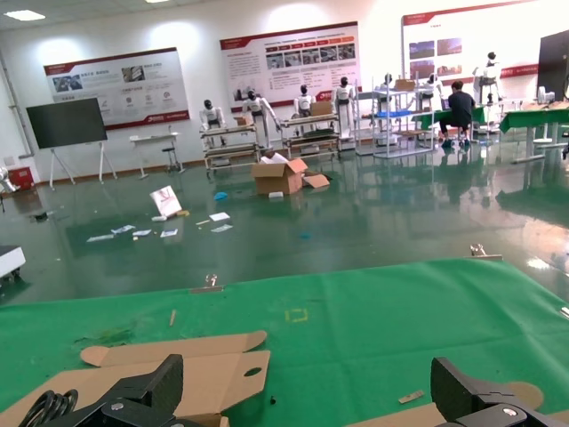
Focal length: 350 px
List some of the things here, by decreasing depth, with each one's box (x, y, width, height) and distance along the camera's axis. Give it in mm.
1. black stool: [162, 147, 20, 26], 7364 mm
2. wall poster board: [220, 22, 140, 89], 7108 mm
3. white humanoid robot: [333, 77, 22, 63], 6914 mm
4. white humanoid robot: [200, 100, 27, 49], 6912 mm
5. white humanoid robot: [294, 85, 22, 48], 6900 mm
6. white humanoid robot: [243, 90, 38, 58], 6857 mm
7. metal rack: [280, 114, 61, 45], 6796 mm
8. wall poster board: [44, 48, 145, 82], 6782 mm
9. white humanoid robot: [423, 73, 20, 38], 6593 mm
10. white humanoid robot: [473, 52, 30, 52], 6549 mm
11. wall poster board: [403, 0, 152, 84], 6541 mm
12. red box: [9, 167, 26, 23], 6496 mm
13. black display screen: [27, 98, 81, 51], 6446 mm
14. metal rack: [201, 125, 59, 52], 6363 mm
15. open brown cardboard box: [252, 158, 56, 36], 4197 mm
16. white paper sheet: [210, 213, 20, 9], 4134 mm
17. open brown cardboard box: [0, 331, 270, 96], 486 mm

